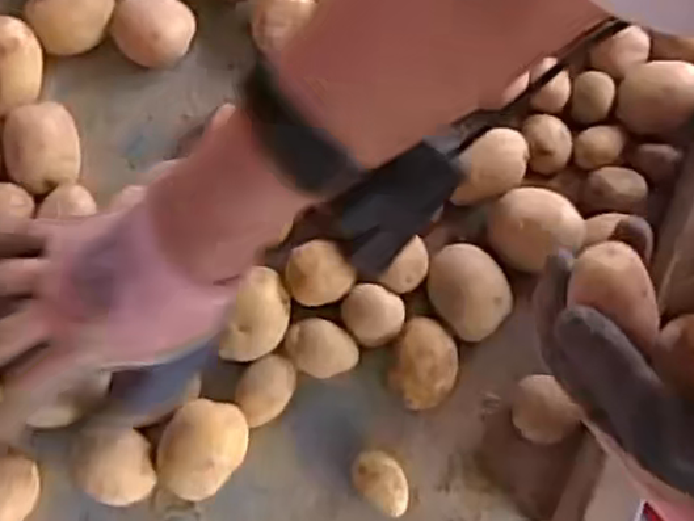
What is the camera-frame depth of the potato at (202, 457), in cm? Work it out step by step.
Edges: (200, 398), (200, 502)
Real size across the view ≈ 5.5 cm
Size in pixels = 502 − 398 = 104 px
Focal length ≈ 940 px
Distance = focal length × real size / size in pixels = 940 × 5.5 / 104 = 49.7 cm
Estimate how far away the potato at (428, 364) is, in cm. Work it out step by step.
Edges: (424, 316), (424, 411)
Real size across the view ≈ 5.1 cm
Size in pixels = 411 − 316 = 95 px
Distance = focal length × real size / size in pixels = 940 × 5.1 / 95 = 50.5 cm
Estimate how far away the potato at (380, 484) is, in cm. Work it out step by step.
Edges: (382, 450), (382, 514)
Real size across the view ≈ 3.4 cm
Size in pixels = 514 − 450 = 64 px
Distance = focal length × real size / size in pixels = 940 × 3.4 / 64 = 49.9 cm
